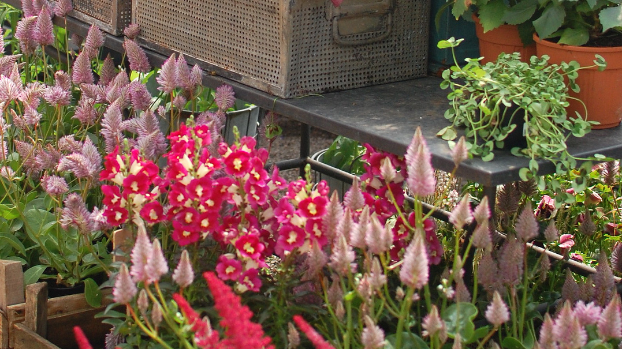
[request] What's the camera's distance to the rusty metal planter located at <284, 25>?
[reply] approx. 1.99 metres
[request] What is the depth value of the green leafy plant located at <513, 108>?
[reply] approx. 1.91 metres
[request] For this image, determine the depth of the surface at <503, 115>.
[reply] approx. 1.85 metres
